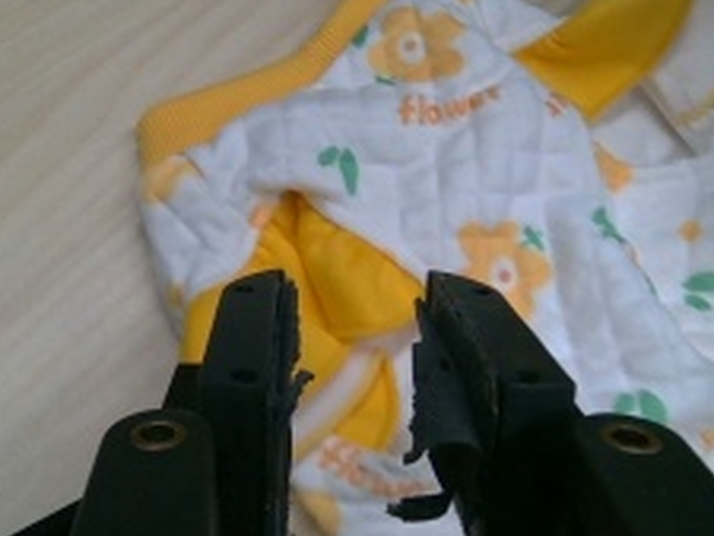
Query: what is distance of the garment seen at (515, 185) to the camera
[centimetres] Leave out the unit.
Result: 19.5
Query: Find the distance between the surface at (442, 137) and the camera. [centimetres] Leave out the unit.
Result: 19.8
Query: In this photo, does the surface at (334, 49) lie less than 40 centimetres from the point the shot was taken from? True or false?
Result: true
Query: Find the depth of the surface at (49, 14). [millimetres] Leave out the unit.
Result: 225
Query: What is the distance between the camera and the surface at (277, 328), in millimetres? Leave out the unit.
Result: 92
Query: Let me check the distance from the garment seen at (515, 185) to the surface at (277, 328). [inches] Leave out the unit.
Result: 4.7
